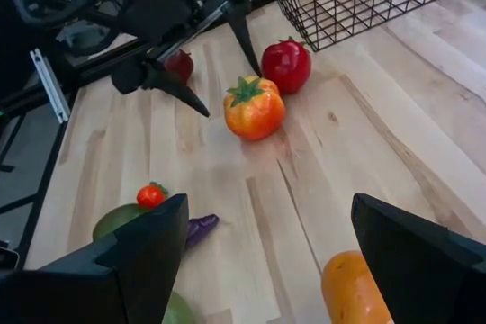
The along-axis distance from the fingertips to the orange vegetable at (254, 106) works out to 246 mm.
